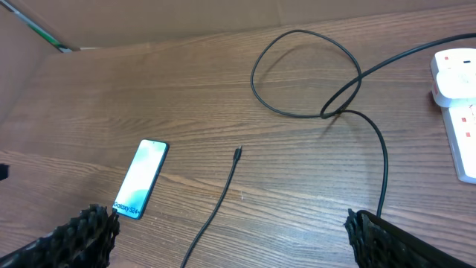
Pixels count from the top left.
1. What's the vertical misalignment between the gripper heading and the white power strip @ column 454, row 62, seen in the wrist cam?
1.7 centimeters up.
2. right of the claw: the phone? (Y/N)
N.
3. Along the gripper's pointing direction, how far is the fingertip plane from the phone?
30.9 centimeters.
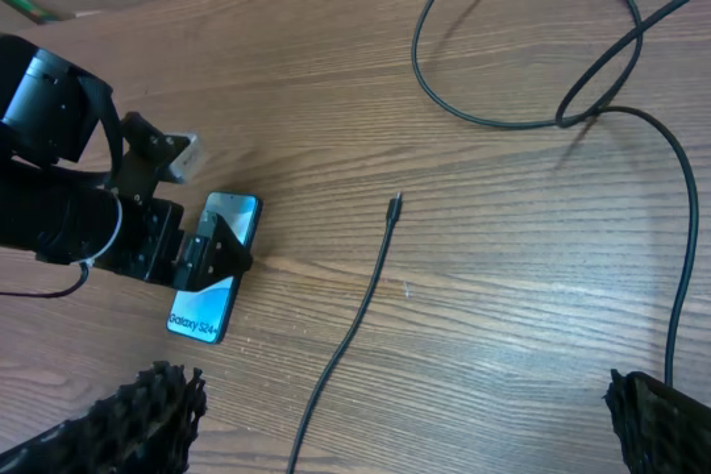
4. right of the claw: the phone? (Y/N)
N.
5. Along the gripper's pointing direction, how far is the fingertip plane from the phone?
29.2 centimeters.
